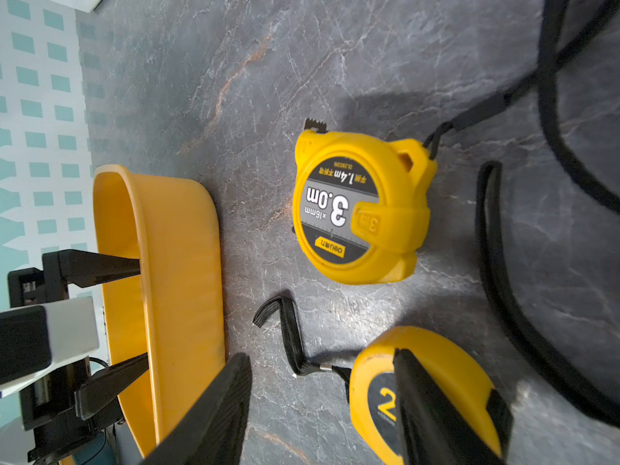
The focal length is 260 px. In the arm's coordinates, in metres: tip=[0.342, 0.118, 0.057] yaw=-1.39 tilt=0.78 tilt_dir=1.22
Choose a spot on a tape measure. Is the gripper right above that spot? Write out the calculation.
Tape measure: at (360, 210)
Spot straight below the gripper: (385, 324)
Error right in the picture: about 0.006 m (measured parallel to the ground, though from here the point appears left of the landing spot)
Error up in the picture: about 0.055 m
Picture right, in the arm's axes = (cos(yaw), sin(yaw)) = (cos(-1.39), sin(-1.39)) = (0.180, -0.984)
Picture up, in the arm's axes = (-sin(yaw), cos(yaw)) = (0.984, 0.180)
Move = error right * picture right + error up * picture up = 0.006 * (0.180, -0.984) + 0.055 * (0.984, 0.180) = (0.055, 0.004) m
New position = tip + move = (0.342, 0.118) + (0.055, 0.004) = (0.397, 0.122) m
Distance to move = sqrt(0.055^2 + 0.004^2) = 0.055 m
Lined up (within 0.02 m)? 0.055 >= 0.02, so no
